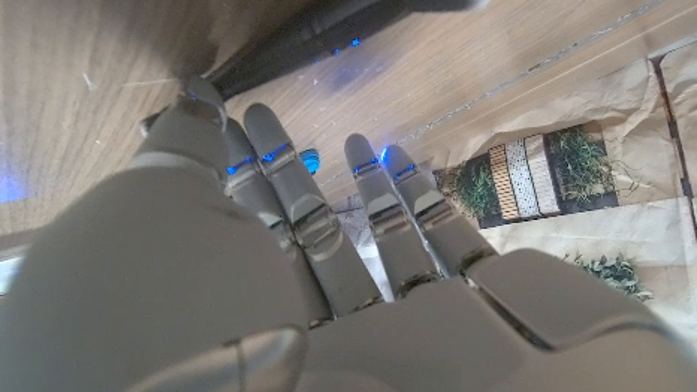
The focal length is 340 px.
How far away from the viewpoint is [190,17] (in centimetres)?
10.7

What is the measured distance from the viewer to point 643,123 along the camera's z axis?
0.451m

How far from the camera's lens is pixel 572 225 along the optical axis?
514mm

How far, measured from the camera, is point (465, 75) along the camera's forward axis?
10.01 inches

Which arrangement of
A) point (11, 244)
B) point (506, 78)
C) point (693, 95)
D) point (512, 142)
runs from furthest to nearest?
point (512, 142), point (693, 95), point (506, 78), point (11, 244)

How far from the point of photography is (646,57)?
1.482ft

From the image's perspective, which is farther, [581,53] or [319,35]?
[581,53]

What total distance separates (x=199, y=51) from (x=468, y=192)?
57.2 cm

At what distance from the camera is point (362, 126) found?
28.5 cm

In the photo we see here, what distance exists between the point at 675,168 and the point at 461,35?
17.38 inches

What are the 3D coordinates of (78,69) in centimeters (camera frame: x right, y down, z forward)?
(-8.5, -3.6, 11.2)

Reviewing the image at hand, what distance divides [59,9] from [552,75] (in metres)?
0.403

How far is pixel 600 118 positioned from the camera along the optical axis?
0.485 meters

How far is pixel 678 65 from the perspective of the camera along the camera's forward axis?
432 mm

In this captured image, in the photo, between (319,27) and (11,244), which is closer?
(319,27)

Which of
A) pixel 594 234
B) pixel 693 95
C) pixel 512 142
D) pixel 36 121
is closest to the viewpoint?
pixel 36 121

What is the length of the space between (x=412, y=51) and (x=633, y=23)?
234 mm

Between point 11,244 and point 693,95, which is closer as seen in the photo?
point 11,244

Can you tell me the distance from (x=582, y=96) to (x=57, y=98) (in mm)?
599

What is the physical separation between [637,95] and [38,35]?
611 millimetres

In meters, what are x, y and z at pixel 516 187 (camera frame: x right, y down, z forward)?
(0.290, -0.012, 0.567)

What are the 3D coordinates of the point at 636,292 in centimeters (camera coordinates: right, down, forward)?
(41.7, 12.9, 46.3)

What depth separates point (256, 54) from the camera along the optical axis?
0.411 ft
